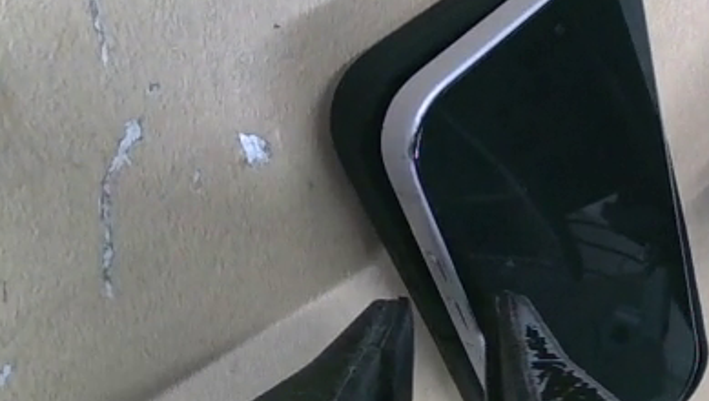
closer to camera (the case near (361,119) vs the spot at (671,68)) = The case near (361,119)
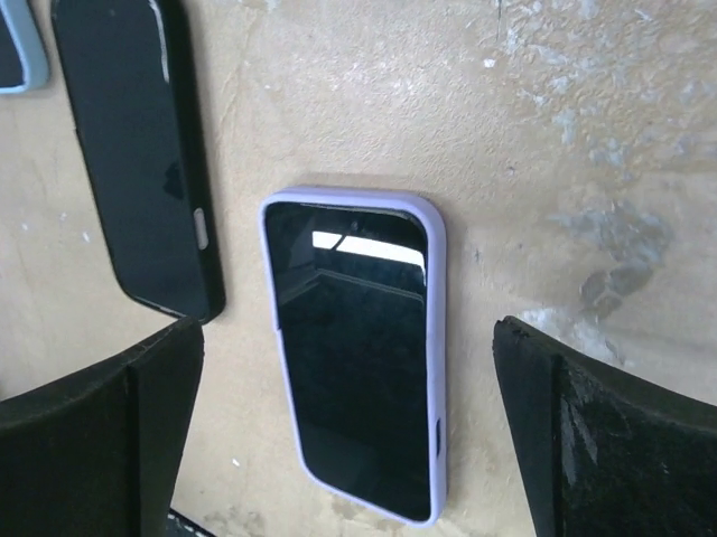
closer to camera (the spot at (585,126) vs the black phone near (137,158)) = The spot at (585,126)
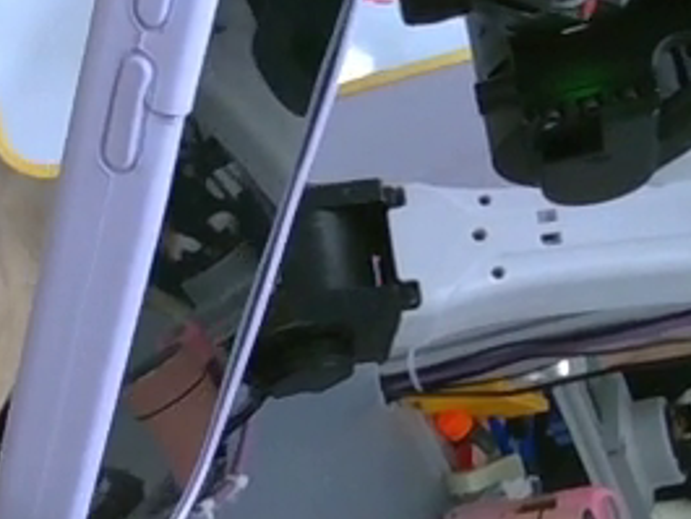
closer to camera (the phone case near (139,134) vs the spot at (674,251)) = The phone case near (139,134)
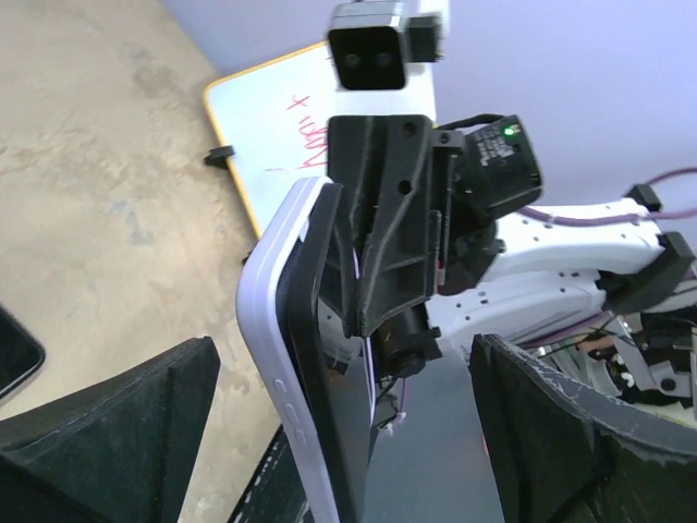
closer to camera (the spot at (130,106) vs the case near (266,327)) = The case near (266,327)
